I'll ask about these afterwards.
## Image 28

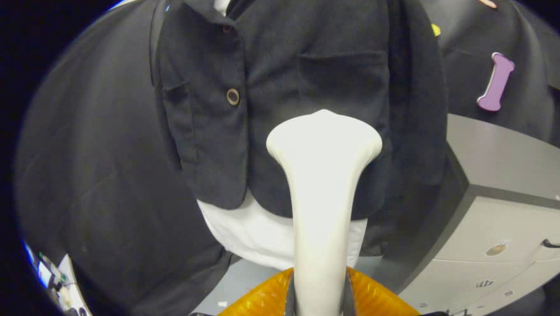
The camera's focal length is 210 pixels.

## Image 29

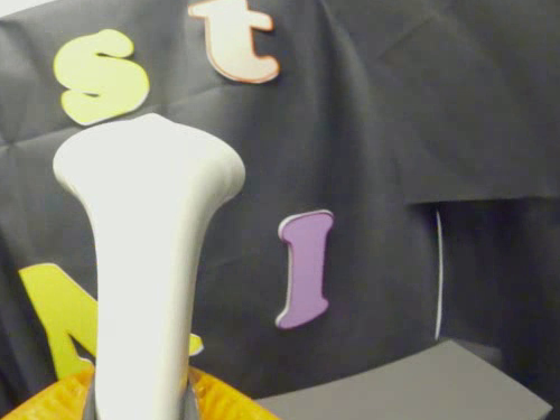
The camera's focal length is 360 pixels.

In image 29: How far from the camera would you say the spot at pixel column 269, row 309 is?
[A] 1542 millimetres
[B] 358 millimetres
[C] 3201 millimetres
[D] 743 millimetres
D
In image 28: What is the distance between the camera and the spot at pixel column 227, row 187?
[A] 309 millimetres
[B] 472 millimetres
A
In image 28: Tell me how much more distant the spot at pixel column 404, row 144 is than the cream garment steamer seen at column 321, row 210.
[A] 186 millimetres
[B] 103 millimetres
B
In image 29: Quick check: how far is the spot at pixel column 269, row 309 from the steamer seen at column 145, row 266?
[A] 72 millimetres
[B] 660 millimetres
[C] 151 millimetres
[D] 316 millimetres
B
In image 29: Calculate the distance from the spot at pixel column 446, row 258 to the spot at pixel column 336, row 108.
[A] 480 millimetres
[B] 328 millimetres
A
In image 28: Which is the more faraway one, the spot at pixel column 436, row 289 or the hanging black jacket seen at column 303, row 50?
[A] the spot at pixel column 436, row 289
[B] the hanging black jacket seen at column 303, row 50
A
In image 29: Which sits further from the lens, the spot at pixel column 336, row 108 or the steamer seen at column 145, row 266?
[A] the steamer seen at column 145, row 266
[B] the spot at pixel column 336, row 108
B
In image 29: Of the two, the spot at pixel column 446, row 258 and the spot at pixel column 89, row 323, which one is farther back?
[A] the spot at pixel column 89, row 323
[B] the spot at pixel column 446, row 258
B
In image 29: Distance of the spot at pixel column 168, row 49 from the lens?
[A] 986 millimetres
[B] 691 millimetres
B
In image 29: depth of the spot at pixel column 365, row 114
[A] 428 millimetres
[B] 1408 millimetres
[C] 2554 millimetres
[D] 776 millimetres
D
